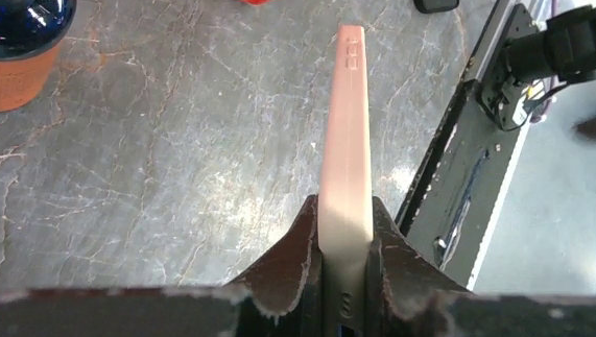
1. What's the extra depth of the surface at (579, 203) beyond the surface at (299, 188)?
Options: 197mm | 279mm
279mm
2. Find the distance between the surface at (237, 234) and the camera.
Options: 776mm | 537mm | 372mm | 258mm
372mm
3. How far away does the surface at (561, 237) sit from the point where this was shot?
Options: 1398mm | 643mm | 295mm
643mm
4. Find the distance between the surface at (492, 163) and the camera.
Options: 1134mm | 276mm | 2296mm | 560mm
560mm
